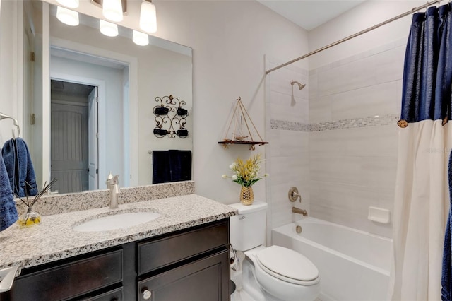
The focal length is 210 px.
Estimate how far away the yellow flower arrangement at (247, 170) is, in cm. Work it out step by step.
Opposite edges: (222, 175), (267, 175)
True size ≈ 37.3 cm
Size in pixels = 267 - 222 = 45 px
Distance = focal length * true size / size in pixels = 210 * 37.3 / 45 = 174.1 cm
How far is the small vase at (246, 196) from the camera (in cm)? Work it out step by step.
Opposite edges: (246, 186), (246, 205)
True size ≈ 15.4 cm
Size in pixels = 205 - 186 = 19 px
Distance = focal length * true size / size in pixels = 210 * 15.4 / 19 = 170.2 cm
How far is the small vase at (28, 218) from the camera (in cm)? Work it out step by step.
Opposite edges: (35, 211), (21, 226)
True size ≈ 9.0 cm
Size in pixels = sqrt((35 - 21)^2 + (226 - 211)^2) = 21 px
Distance = focal length * true size / size in pixels = 210 * 9.0 / 21 = 90.0 cm
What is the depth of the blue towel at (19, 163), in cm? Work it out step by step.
Opposite edges: (11, 138), (28, 196)
True size ≈ 28.5 cm
Size in pixels = sqrt((28 - 11)^2 + (196 - 138)^2) = 60 px
Distance = focal length * true size / size in pixels = 210 * 28.5 / 60 = 99.8 cm
